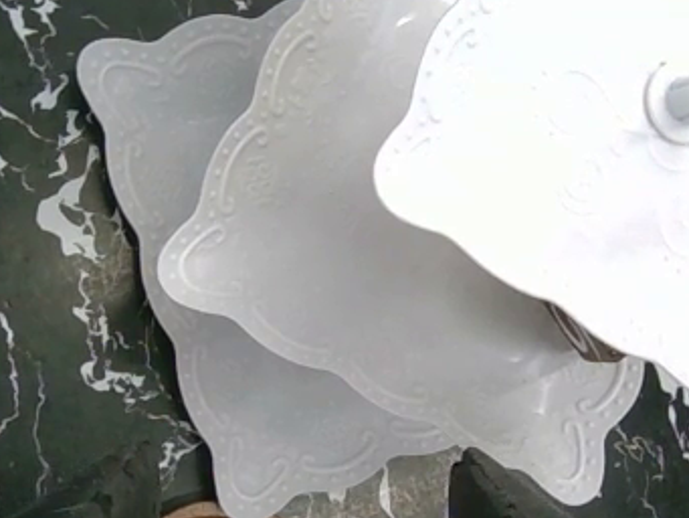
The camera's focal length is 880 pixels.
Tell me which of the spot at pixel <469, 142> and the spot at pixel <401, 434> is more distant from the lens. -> It would be the spot at pixel <401, 434>.
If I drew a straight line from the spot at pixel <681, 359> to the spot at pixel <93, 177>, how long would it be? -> The distance is about 30.9 centimeters.
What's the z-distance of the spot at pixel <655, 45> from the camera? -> Approximately 24.1 centimeters.
